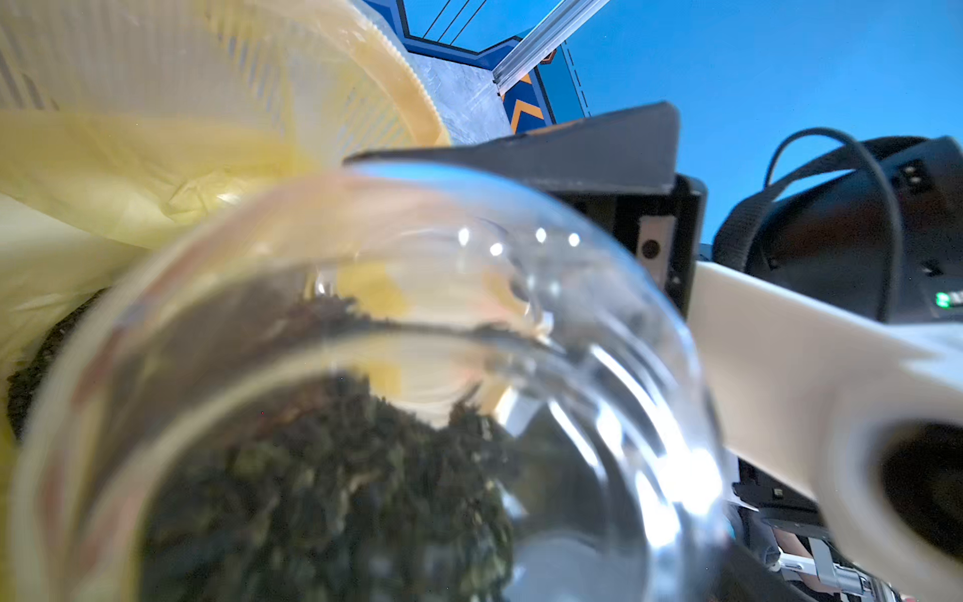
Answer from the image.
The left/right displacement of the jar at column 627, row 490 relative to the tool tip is 2.8 cm to the right.
